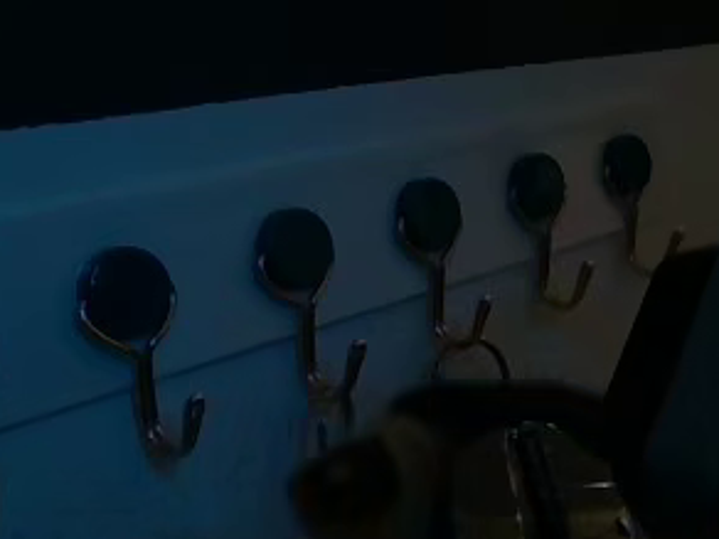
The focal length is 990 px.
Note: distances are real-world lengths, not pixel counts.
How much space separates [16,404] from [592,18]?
0.200 metres

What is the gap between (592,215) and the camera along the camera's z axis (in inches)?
11.58

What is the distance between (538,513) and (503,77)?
203 millimetres

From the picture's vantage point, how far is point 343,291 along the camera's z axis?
236 mm

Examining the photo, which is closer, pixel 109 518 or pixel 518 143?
pixel 109 518

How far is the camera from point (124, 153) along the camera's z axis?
201 mm

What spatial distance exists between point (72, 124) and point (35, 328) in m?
0.040

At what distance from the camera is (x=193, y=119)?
0.694 ft

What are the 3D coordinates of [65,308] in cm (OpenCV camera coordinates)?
(-5.6, 0.8, 19.3)

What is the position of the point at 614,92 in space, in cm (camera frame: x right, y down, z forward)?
(7.9, -5.4, 30.3)

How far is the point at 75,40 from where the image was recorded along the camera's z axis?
0.196 meters

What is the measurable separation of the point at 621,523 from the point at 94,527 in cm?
14.0

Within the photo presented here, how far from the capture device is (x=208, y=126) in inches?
8.41

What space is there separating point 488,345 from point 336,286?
5.4 centimetres

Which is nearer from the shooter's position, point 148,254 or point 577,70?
point 148,254

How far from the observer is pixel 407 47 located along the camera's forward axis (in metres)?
0.250

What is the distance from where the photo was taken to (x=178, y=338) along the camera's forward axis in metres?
0.208

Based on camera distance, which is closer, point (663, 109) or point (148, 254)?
point (148, 254)

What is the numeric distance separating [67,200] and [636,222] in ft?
0.598

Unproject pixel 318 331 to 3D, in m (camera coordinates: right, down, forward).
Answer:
(-0.009, 0.015, 0.232)

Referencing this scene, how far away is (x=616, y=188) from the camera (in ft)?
0.988
